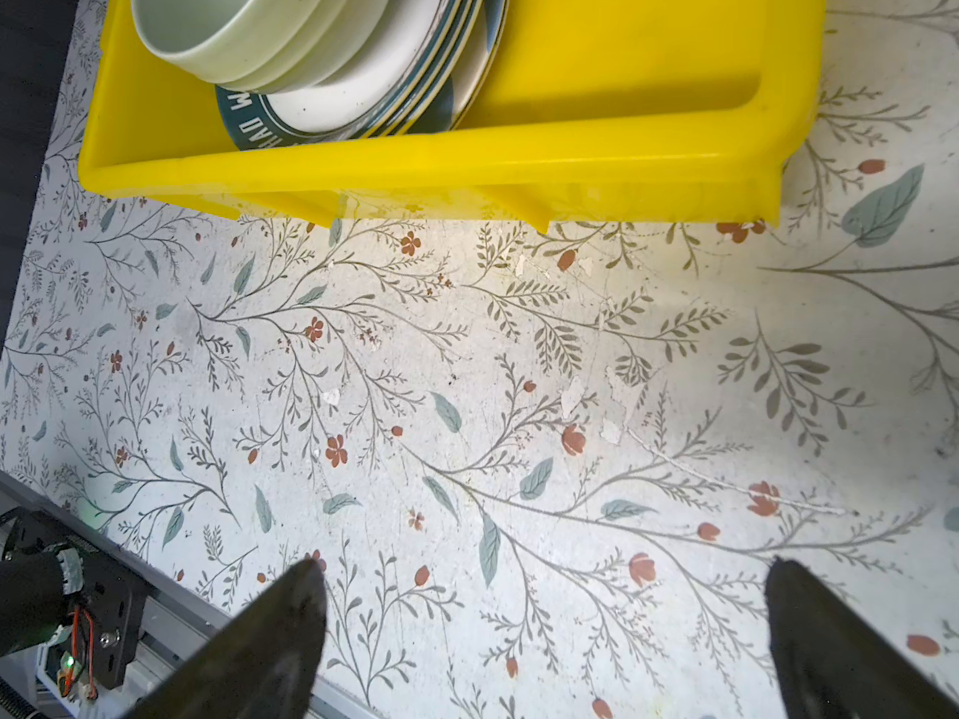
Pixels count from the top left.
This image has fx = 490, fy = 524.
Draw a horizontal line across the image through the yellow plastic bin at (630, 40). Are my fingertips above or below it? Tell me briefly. In the image, the fingertips are below the yellow plastic bin at (630, 40).
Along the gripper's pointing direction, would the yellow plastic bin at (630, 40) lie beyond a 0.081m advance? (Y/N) Y
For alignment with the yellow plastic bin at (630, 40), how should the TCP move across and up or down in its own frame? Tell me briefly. Go 4.1cm to the right and 9.2cm up.
